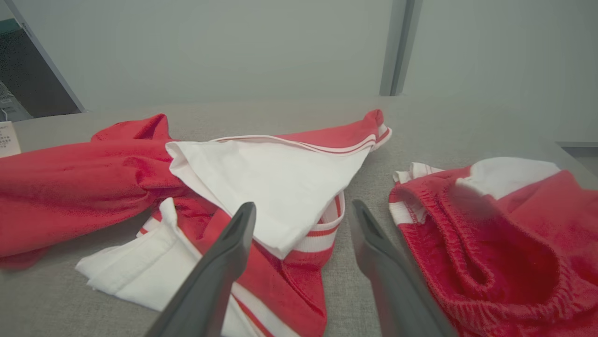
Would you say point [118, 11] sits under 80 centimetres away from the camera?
yes

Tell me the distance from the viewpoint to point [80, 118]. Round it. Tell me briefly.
Point [80, 118] sits 37 centimetres from the camera.

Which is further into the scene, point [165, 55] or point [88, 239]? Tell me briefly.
Comparing how far point [165, 55] and point [88, 239] are from the camera, the farther is point [165, 55].

